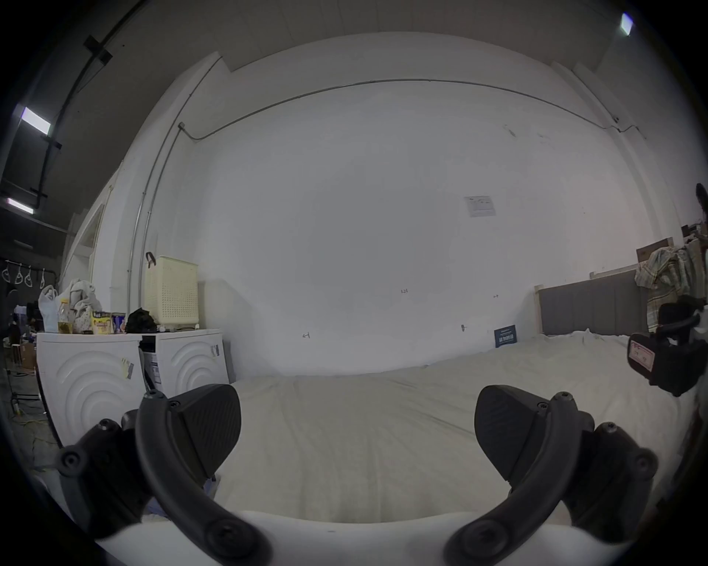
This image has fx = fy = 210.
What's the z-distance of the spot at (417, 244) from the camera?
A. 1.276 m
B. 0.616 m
A
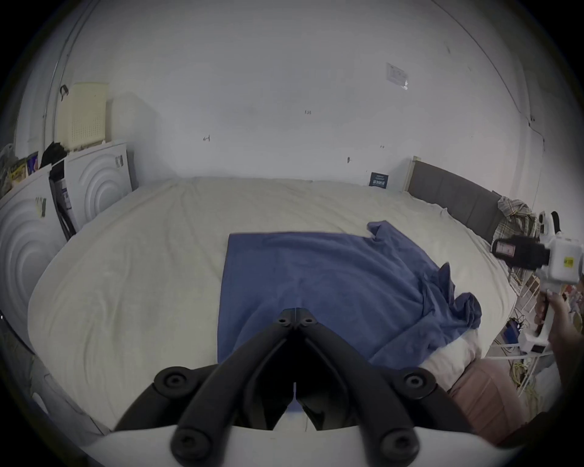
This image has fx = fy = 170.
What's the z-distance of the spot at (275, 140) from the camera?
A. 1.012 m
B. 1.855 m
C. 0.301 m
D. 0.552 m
A
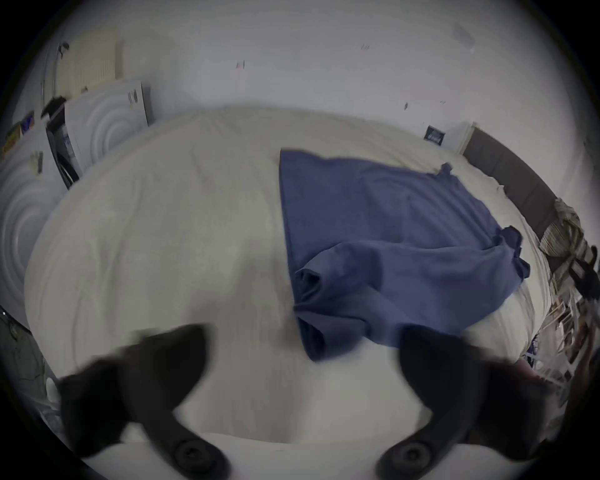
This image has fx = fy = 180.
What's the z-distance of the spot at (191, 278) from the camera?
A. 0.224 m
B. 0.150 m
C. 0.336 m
B
